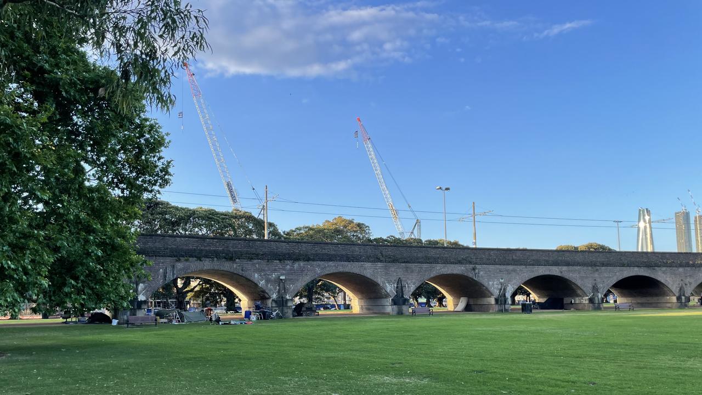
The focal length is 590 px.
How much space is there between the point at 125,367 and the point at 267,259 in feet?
84.3

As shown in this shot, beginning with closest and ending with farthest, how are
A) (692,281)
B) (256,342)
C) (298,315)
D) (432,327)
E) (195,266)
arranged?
(256,342), (432,327), (195,266), (298,315), (692,281)

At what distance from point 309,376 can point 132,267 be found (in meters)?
8.87

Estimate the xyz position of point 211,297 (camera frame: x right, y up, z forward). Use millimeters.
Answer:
(-13366, -9623, 57188)

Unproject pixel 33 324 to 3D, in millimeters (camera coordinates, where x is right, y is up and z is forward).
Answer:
(-18617, -7437, 34844)

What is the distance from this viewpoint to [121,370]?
1139 centimetres

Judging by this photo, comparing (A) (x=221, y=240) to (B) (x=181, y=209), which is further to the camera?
(B) (x=181, y=209)

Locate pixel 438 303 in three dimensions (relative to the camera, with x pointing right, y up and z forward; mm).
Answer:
(10928, -13189, 74312)

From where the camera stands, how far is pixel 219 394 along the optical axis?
8.50 metres

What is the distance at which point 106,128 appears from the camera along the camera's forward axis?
15.6 metres

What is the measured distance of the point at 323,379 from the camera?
966 cm

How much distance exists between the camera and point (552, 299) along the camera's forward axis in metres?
52.1

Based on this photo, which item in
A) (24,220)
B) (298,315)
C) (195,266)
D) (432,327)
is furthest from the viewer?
(298,315)

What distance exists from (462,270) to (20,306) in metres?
34.7

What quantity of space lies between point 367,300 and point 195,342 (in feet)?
91.9

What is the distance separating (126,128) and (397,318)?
69.0 ft

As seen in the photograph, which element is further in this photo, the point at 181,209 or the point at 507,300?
the point at 181,209

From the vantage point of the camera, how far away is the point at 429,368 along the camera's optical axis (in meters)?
10.6

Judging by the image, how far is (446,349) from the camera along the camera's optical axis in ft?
46.1

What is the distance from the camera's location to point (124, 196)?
1736 centimetres

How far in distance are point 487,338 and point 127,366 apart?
9.88 metres

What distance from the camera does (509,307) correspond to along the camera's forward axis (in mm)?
45250

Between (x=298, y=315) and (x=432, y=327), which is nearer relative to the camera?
(x=432, y=327)
